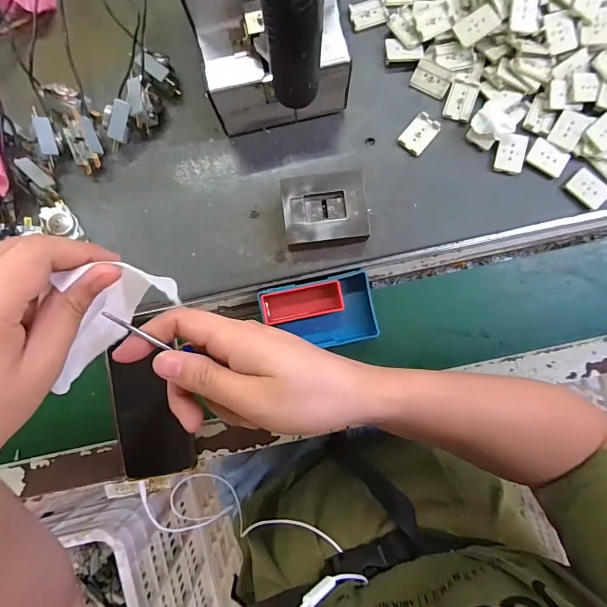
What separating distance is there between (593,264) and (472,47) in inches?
10.15

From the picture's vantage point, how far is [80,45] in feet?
1.33

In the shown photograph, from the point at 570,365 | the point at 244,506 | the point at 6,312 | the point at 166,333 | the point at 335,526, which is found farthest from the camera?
the point at 244,506

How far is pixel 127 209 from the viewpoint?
411mm

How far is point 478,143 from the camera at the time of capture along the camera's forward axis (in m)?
0.40

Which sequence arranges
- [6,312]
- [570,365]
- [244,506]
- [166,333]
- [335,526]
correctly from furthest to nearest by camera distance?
[244,506] → [570,365] → [335,526] → [166,333] → [6,312]

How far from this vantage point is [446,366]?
16.89 inches

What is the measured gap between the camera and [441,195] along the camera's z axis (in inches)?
16.01

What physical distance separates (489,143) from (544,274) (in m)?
0.15

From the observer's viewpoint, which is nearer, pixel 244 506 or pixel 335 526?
pixel 335 526

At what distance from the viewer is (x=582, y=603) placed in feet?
0.79

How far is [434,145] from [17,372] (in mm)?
396

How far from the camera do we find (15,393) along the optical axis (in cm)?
18.0

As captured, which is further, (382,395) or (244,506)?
(244,506)

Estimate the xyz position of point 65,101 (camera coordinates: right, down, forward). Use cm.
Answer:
(-23.6, -20.0, 39.3)

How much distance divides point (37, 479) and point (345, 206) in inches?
16.78

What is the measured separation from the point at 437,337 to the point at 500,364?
0.231ft

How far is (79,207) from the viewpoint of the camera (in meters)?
0.41

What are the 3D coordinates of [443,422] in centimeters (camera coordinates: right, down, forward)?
(9.0, 7.6, 25.4)

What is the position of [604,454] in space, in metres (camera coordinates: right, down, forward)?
(0.215, 0.108, 0.284)

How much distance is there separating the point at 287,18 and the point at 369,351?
0.33m

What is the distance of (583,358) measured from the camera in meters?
0.42

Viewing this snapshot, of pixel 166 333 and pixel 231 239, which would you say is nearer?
pixel 166 333
